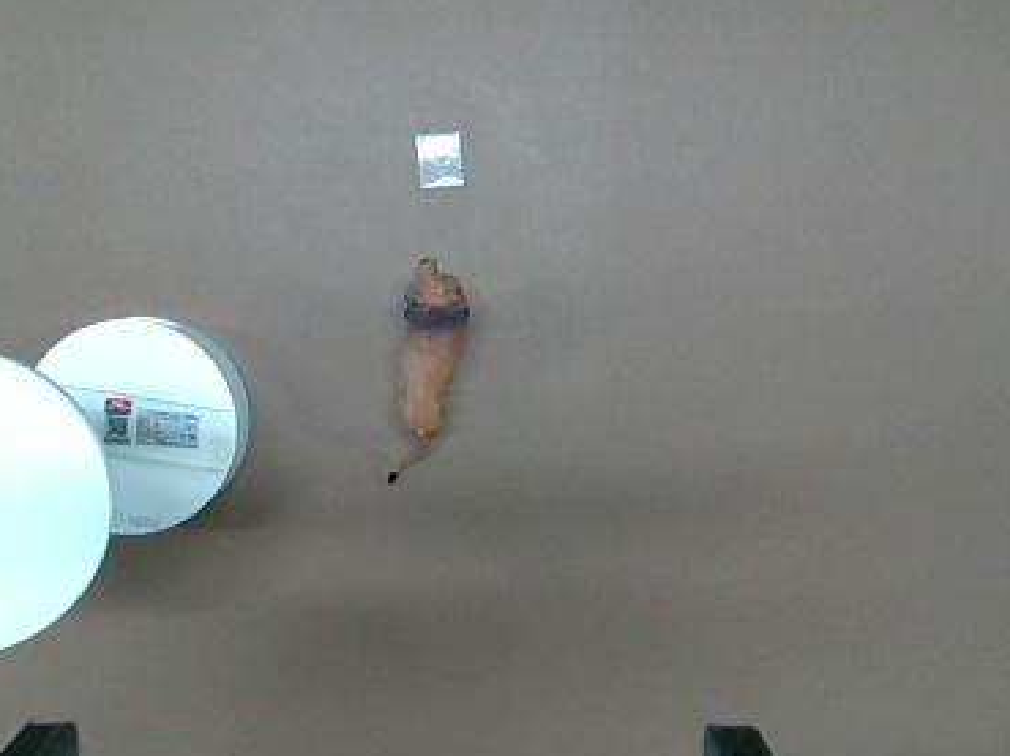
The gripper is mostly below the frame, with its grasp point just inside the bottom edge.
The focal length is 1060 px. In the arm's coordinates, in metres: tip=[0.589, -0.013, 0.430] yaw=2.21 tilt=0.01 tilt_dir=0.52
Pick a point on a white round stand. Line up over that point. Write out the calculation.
White round stand: pixel (154, 380)
Where the gripper would land: (444, 397)
Offset right in the picture ≈ -0.155 m
Offset up in the picture ≈ 0.011 m
Picture right, in the arm's axes = (cos(yaw), sin(yaw)) = (cos(2.21), sin(2.21)) = (-0.597, 0.803)
Picture up, in the arm's axes = (-sin(yaw), cos(yaw)) = (-0.803, -0.597)
Move = offset right × picture right + offset up × picture up = -0.155 × (-0.597, 0.803) + 0.011 × (-0.803, -0.597) = (0.084, -0.131) m
New position = tip + move = (0.589, -0.013) + (0.084, -0.131) = (0.673, -0.144) m
Length of the move = √(0.084² + (-0.131)²) = 0.156 m
Lined up to begin with (within 0.02 m)? 0.156 ≥ 0.02, so no
